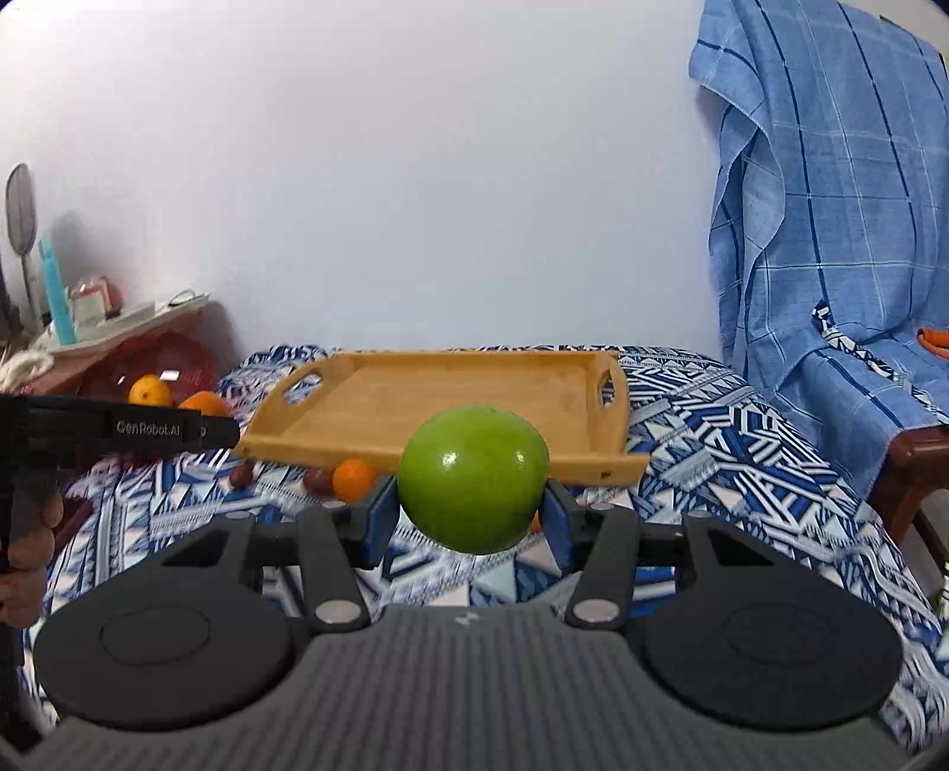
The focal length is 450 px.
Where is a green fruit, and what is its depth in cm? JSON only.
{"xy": [473, 472], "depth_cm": 12.2}
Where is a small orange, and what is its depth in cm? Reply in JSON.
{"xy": [354, 477], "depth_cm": 31.0}
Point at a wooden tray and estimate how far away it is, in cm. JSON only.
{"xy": [370, 402], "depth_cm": 47.8}
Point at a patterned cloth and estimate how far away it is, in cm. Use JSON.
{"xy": [726, 456], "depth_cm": 34.5}
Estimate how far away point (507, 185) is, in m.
0.652
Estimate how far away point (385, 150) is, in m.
0.649
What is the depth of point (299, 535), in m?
0.082
